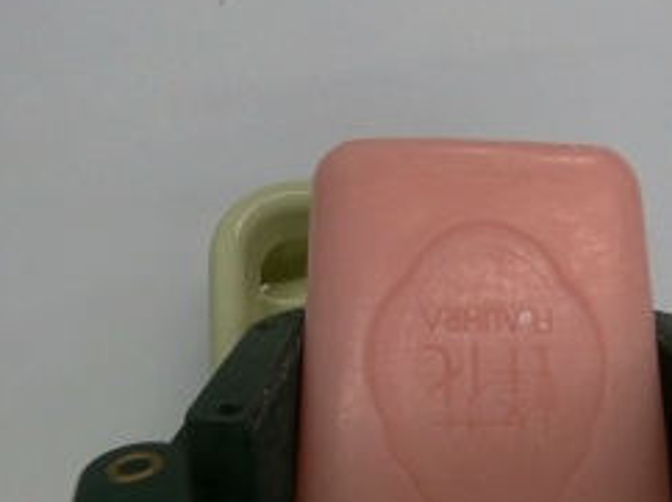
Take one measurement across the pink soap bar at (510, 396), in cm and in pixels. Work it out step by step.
True size ≈ 4.8 cm
Opposite edges: (304, 396), (659, 396)
Size in pixels = 659 - 304 = 355 px
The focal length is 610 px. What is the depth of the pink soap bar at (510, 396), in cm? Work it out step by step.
Distance from the camera = focal length × true size / size in pixels = 610 × 4.8 / 355 = 8.2 cm
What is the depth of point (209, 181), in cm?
19.3
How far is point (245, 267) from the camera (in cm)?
14.9
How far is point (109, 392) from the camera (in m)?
0.165
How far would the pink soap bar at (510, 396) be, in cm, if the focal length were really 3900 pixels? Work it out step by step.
Distance from the camera = focal length × true size / size in pixels = 3900 × 4.8 / 355 = 52.7 cm
